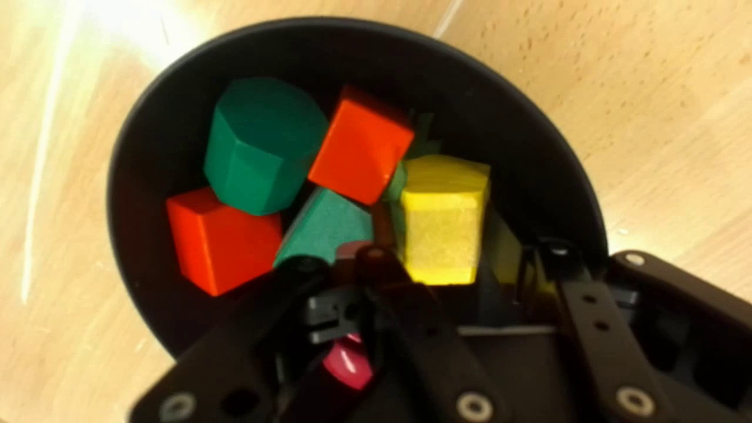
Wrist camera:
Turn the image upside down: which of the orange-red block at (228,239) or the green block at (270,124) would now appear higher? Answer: the orange-red block
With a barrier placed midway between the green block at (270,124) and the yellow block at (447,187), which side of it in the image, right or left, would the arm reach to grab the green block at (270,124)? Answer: left
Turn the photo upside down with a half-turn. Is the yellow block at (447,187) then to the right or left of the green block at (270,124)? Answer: left
